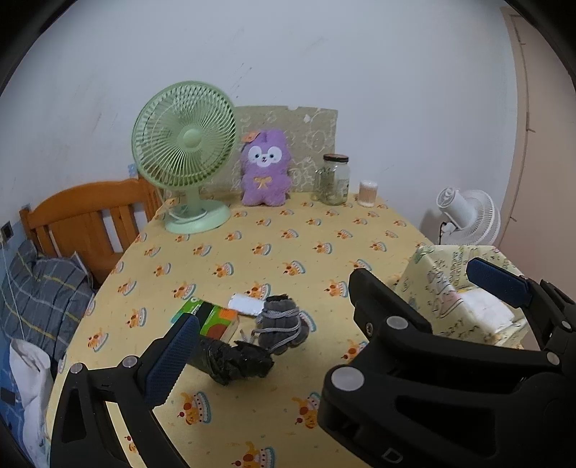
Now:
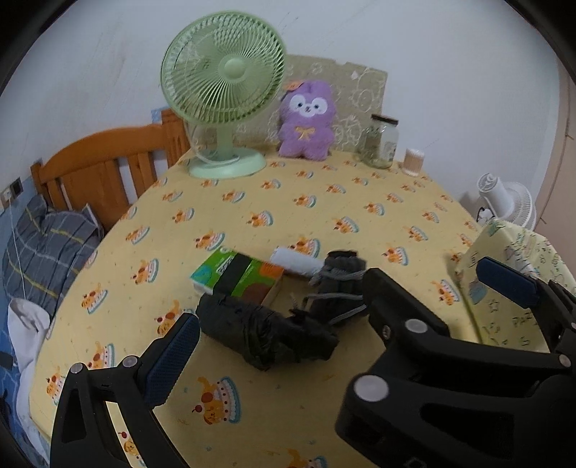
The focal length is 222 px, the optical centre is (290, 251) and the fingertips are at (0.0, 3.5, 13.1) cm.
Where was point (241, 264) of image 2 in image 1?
[206, 309]
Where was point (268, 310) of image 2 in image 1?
[221, 342]
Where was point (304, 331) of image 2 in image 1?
[243, 355]
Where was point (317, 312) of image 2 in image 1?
[262, 342]
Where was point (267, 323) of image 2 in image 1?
[220, 350]
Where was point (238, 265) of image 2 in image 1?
[204, 311]
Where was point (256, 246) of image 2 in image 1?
[220, 293]
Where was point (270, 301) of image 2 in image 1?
[229, 336]
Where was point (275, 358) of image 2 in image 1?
[229, 375]
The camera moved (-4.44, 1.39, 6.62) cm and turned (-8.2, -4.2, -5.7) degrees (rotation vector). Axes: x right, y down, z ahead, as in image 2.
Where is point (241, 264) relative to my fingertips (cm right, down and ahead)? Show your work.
Match in image 1: (206, 309)
Lens distortion: too large to triangulate
Estimated depth ≈ 20.2 cm
Right of the camera = (x − centre x) × depth / focal length = (241 − 290) × 20.2 / 222 = -4.5 cm
Down from the camera = (y − centre y) × depth / focal length = (264 − 251) × 20.2 / 222 = 1.2 cm
From the fingertips = (right, down, depth) − fingertips = (-4.5, 1.2, 20.2) − (0.0, 3.5, 13.1) = (-4.5, -2.3, 7.1) cm
Between the fingers? no
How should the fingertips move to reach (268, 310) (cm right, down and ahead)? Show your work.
Match in image 1: (221, 342)
Lens distortion: too large to triangulate
Estimated depth ≈ 14.1 cm
Right of the camera = (x − centre x) × depth / focal length = (268 − 290) × 14.1 / 222 = -1.4 cm
Down from the camera = (y − centre y) × depth / focal length = (310 − 251) × 14.1 / 222 = 3.7 cm
From the fingertips = (right, down, depth) − fingertips = (-1.4, 3.7, 14.1) − (0.0, 3.5, 13.1) = (-1.4, 0.2, 1.0) cm
Between the fingers? maybe
